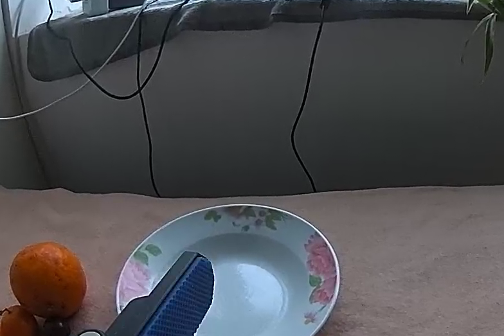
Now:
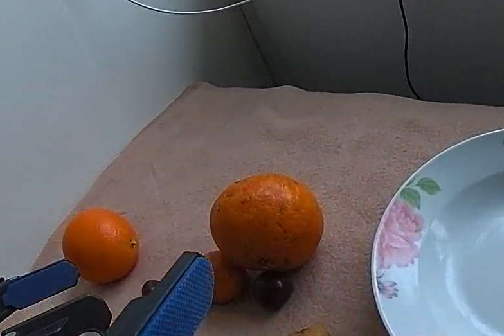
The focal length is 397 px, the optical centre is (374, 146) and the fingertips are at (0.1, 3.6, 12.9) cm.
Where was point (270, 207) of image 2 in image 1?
[49, 261]
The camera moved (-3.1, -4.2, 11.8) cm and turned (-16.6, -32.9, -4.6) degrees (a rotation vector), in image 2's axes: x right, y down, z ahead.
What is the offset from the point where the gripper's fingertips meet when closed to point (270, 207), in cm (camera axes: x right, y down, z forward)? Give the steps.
Same point in image 1: (49, 261)
Lens distortion: too large to triangulate
Estimated depth ≈ 21.9 cm
Right of the camera ≈ -5.9 cm
Down from the camera ≈ 3.5 cm
From the fingertips = (right, down, depth) − fingertips = (-5.9, 3.5, 21.9) − (0.1, 3.6, 12.9) = (-6.0, -0.1, 9.0) cm
Between the fingers? no
